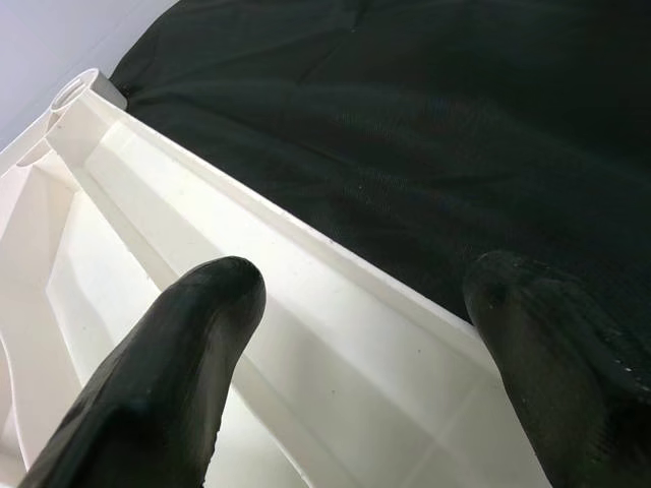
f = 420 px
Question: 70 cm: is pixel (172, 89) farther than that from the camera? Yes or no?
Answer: no

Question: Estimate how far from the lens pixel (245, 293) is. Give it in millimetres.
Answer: 89 mm

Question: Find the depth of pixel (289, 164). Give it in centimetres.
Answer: 21.4 cm

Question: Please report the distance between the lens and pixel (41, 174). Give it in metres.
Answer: 0.305 m

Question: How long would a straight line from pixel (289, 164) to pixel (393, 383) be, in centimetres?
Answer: 12.5 cm

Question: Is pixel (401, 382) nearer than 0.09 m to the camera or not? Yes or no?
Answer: no

